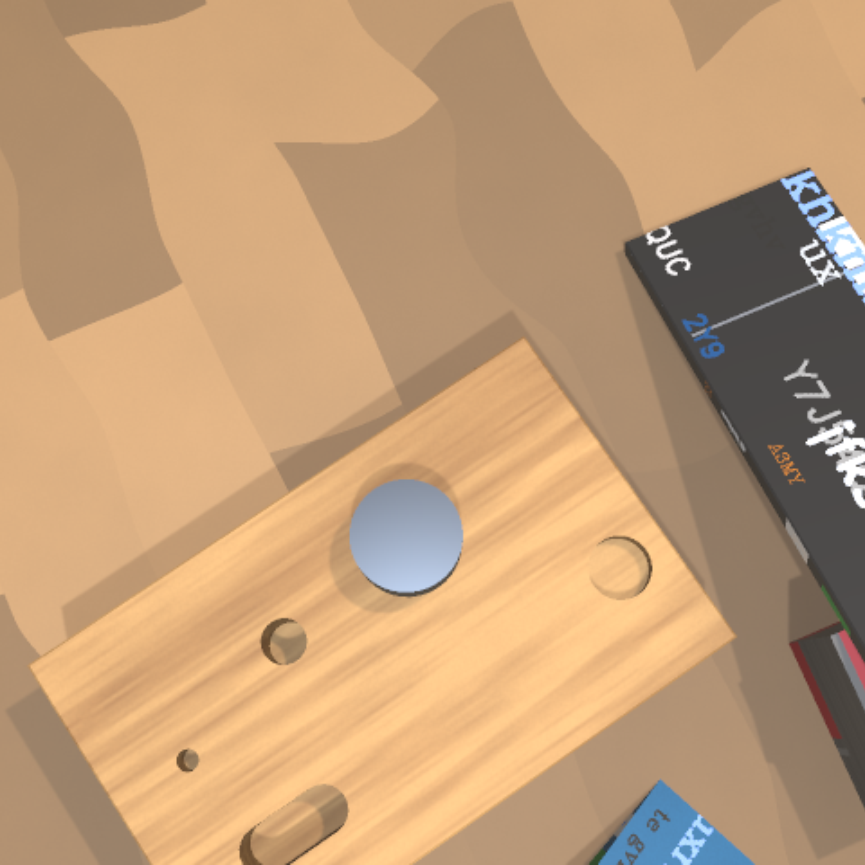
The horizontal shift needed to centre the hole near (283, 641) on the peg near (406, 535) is 4 centimetres.
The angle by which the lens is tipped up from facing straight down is 10°.
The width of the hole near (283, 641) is 1 centimetre.
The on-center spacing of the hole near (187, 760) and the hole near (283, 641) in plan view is 3 centimetres.
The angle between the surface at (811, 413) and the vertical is 70°.
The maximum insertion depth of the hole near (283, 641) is 2 centimetres.
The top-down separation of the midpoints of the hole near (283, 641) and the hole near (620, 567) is 8 centimetres.
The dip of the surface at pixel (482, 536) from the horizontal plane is 0°.
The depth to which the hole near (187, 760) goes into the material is 1 centimetre.
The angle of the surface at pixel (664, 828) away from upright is 65°.
